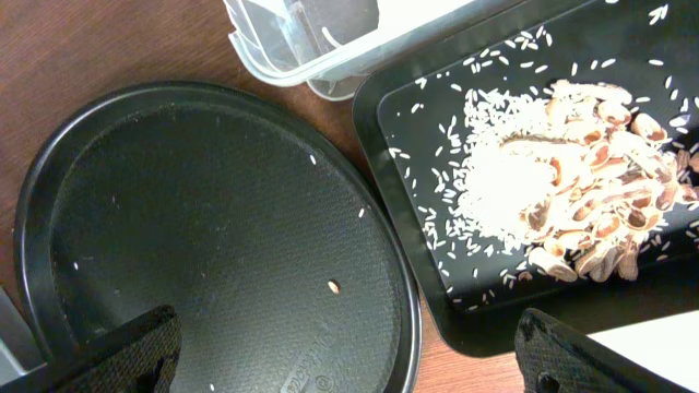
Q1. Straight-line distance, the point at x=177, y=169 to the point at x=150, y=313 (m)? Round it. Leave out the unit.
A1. 0.22

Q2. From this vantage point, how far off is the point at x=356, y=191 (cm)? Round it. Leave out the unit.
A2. 25

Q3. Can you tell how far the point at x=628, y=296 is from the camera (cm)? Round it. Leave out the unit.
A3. 21

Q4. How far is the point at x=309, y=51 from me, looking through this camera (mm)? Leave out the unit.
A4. 225

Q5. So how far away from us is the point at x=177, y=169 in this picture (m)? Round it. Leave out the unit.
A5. 0.28

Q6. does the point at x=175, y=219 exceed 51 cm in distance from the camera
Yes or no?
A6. no

